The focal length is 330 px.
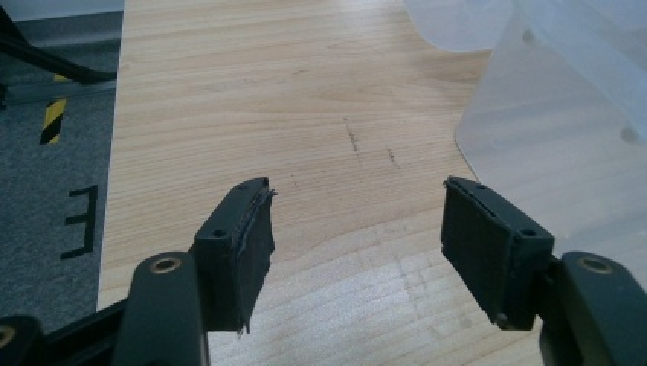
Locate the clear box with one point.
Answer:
(566, 145)

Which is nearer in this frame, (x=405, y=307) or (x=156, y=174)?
(x=405, y=307)

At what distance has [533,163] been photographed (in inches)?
6.51

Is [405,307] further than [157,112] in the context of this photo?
No

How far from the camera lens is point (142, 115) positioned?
223mm

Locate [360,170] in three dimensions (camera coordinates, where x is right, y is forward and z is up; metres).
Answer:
(0.023, 0.206, 0.008)

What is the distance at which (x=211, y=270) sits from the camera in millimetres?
70

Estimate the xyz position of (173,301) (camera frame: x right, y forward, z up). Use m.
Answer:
(-0.026, 0.057, -0.021)

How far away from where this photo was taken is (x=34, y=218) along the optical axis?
80.8cm

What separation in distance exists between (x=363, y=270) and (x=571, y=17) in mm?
140

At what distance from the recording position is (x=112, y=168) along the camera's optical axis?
198 mm

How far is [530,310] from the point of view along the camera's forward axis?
0.245 feet

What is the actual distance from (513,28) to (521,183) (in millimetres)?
79

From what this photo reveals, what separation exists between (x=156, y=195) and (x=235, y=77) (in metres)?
0.11

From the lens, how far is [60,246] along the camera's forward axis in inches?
30.44

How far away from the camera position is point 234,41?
27.0cm

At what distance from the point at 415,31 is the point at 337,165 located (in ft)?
0.54

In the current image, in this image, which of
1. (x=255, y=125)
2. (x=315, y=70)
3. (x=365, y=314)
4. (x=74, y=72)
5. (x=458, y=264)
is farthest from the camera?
(x=74, y=72)
